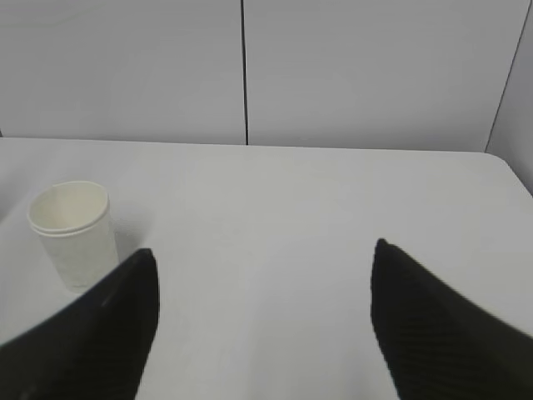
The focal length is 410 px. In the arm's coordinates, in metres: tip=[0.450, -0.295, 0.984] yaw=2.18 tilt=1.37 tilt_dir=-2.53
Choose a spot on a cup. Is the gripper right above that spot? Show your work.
Cup: pixel (73, 234)
Where the gripper would land: below the image
Gap right in the image ~ -0.154 m
Gap up in the image ~ 0.171 m
Image right, in the arm's axes = (cos(yaw), sin(yaw)) = (cos(2.18), sin(2.18)) = (-0.572, 0.820)
Image up, in the arm's axes = (-sin(yaw), cos(yaw)) = (-0.820, -0.572)
Move = gap right * image right + gap up * image up = -0.154 * (-0.572, 0.820) + 0.171 * (-0.820, -0.572) = (-0.052, -0.224) m
New position = tip + move = (0.450, -0.295) + (-0.052, -0.224) = (0.398, -0.519) m
Distance to move = sqrt((-0.052)**2 + (-0.224)**2) = 0.230 m
Lined up (within 0.02 m)? 0.230 >= 0.02, so no
